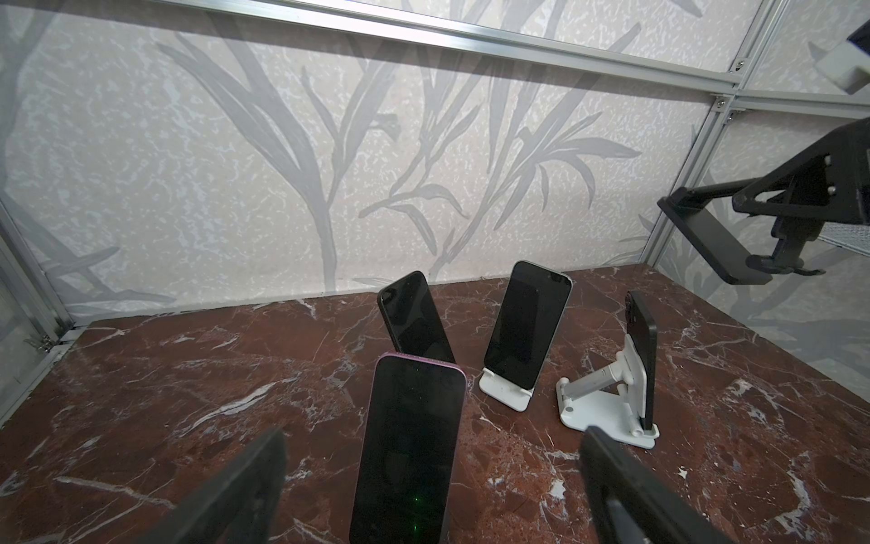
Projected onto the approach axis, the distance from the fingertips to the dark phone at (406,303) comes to 21.6 cm.
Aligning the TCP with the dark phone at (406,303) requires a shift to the left.
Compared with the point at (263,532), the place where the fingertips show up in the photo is higher.
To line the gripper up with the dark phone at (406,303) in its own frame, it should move 2.9 cm to the left and 8.9 cm down.
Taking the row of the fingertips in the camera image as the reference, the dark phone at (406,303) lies above it.
